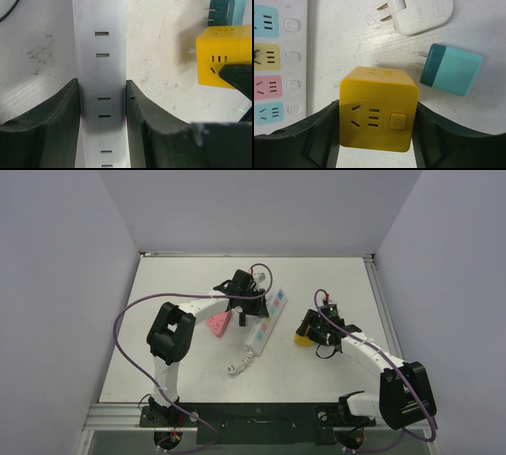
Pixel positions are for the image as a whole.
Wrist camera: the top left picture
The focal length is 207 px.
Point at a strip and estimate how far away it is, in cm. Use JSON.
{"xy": [101, 38], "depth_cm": 12.0}
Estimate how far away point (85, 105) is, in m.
0.13
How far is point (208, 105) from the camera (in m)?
0.34
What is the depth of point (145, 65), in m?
0.25
